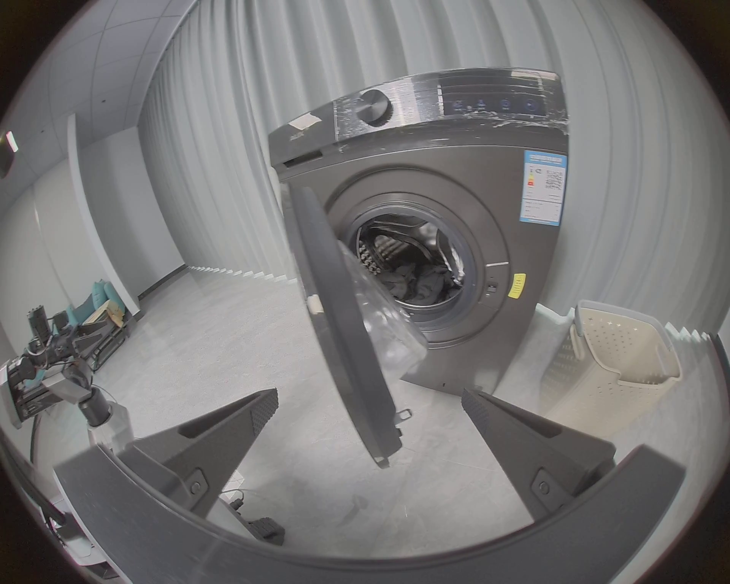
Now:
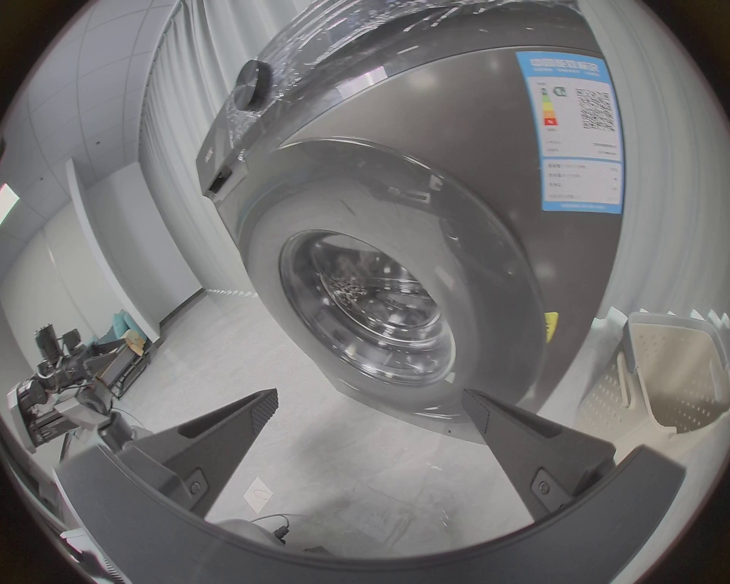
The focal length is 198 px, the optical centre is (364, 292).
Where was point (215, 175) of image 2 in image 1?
[303, 153]
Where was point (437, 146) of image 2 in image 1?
[475, 184]
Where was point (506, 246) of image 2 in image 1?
[497, 235]
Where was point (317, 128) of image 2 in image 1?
[413, 154]
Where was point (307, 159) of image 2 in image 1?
[398, 168]
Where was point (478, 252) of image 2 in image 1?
[483, 237]
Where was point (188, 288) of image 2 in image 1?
[170, 263]
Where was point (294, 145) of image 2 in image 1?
[393, 158]
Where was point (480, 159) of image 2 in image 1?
[492, 193]
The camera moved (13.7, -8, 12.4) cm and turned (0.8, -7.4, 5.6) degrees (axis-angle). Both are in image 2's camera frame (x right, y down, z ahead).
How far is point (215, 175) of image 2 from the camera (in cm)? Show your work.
In image 1: (303, 153)
Lens distortion: too large to triangulate
Estimated depth ≈ 25.6 cm
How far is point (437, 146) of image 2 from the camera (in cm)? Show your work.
In image 1: (475, 184)
Lens distortion: too large to triangulate
Estimated depth ≈ 11.9 cm
